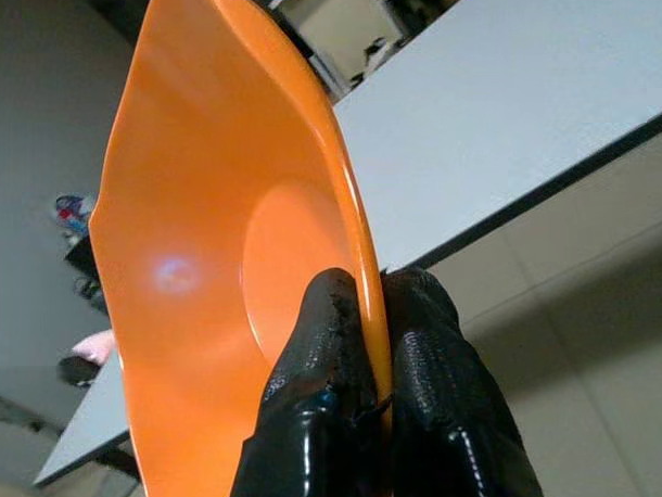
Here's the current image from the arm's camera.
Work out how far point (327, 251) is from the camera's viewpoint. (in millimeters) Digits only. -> 139
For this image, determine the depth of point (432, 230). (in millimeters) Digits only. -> 381
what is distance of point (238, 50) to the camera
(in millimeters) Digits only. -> 108
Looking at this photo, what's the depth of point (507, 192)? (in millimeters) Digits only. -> 344
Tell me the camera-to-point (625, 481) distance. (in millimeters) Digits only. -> 755
